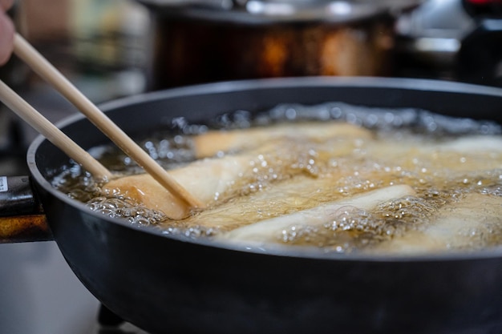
For my lab report, what is the width of the wooden chopstick at (x=100, y=120) in cm? 0.7
How far do you reckon the wooden chopstick at (x=100, y=120) is from the golden fried spring roll at (x=314, y=215) in cm? 12.2
Where along the depth axis is the golden fried spring roll at (x=314, y=215), counting from the camera in cm? 47.2
How far back from the lens is the wooden chopstick at (x=100, y=120) in cm? 48.5
